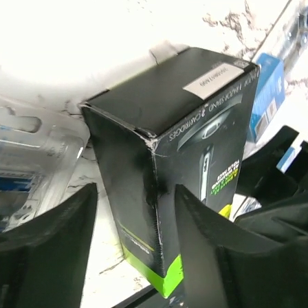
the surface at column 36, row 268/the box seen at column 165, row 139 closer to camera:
The surface at column 36, row 268
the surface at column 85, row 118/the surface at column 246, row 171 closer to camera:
The surface at column 85, row 118
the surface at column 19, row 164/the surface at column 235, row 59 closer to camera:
The surface at column 19, row 164
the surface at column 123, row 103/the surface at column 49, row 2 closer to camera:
The surface at column 49, row 2
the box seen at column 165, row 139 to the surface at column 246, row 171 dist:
23.1 centimeters
